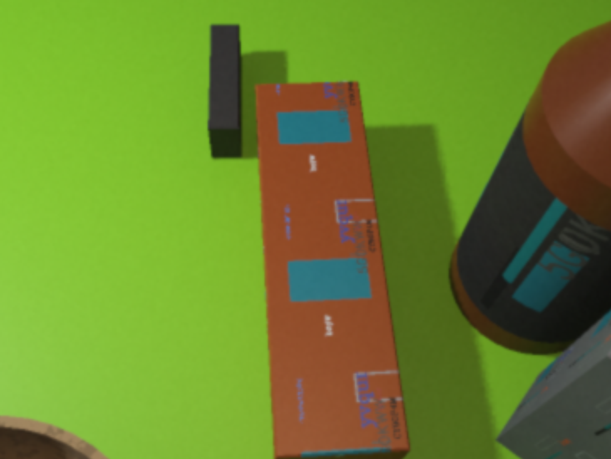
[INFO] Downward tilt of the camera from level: 60°
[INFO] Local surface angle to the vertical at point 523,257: 0°
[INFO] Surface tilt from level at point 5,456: 68°
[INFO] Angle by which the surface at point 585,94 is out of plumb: 32°
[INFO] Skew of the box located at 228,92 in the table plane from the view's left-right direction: 87°
